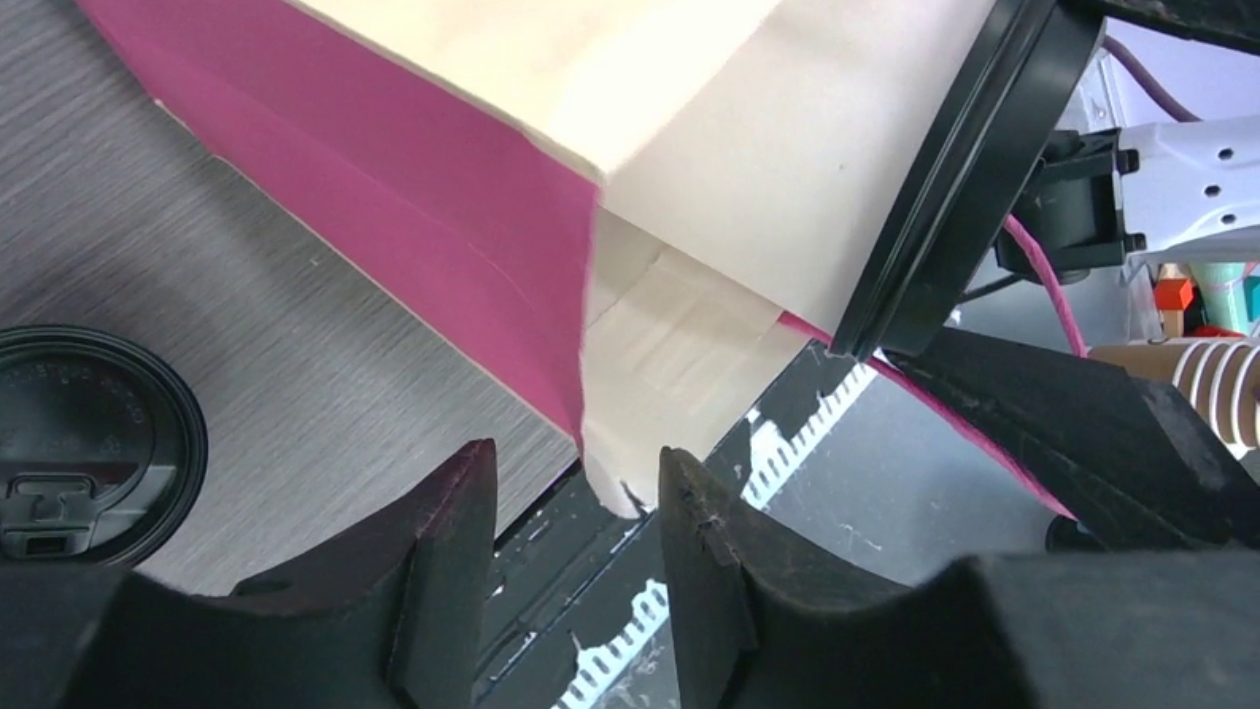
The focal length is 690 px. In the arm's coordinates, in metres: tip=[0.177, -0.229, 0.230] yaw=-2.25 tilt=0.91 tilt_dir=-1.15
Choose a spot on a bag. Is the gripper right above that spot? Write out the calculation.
Bag: at (706, 182)
Going straight down, the gripper lands at: (359, 371)
Error right in the picture: about 0.020 m
Error up in the picture: about 0.056 m
Picture right, in the arm's axes = (cos(yaw), sin(yaw)) = (cos(-2.25), sin(-2.25)) = (-0.628, -0.778)
Picture up, in the arm's axes = (-sin(yaw), cos(yaw)) = (0.778, -0.628)
Move = error right * picture right + error up * picture up = 0.020 * (-0.628, -0.778) + 0.056 * (0.778, -0.628) = (0.031, -0.051) m
Target = tip + move = (0.177, -0.229) + (0.031, -0.051) = (0.208, -0.280) m
Length of the move = sqrt(0.031^2 + (-0.051)^2) = 0.060 m
Lined up (within 0.02 m)? 0.060 >= 0.02, so no
